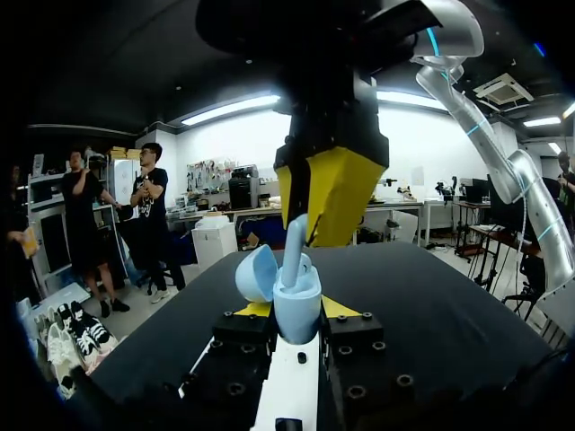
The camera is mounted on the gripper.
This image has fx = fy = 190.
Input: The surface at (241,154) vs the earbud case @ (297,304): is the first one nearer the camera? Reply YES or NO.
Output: NO
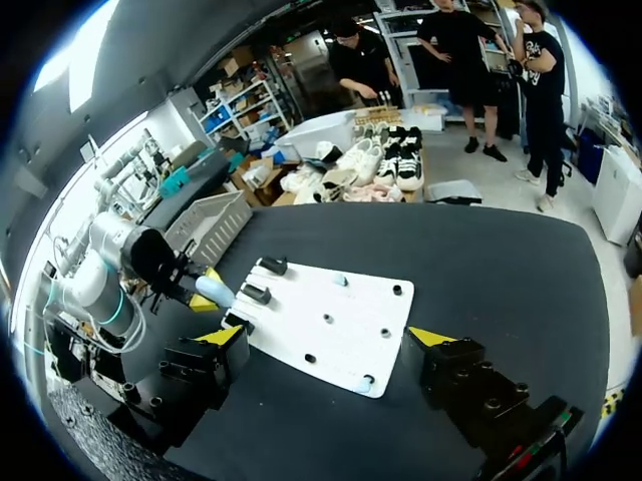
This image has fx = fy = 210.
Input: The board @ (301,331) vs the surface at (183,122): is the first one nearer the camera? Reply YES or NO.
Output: YES
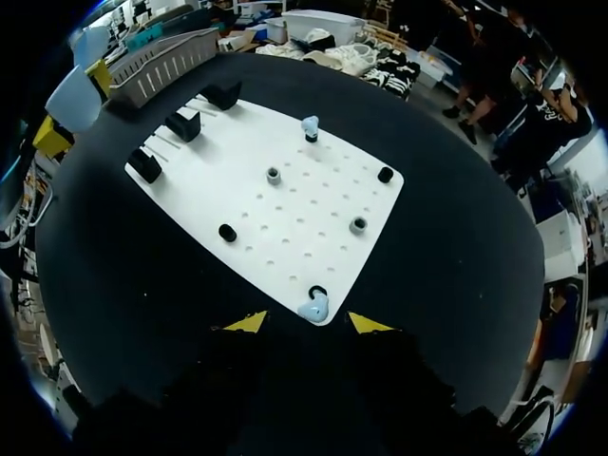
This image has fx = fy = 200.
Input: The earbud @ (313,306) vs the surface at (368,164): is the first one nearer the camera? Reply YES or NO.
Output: YES
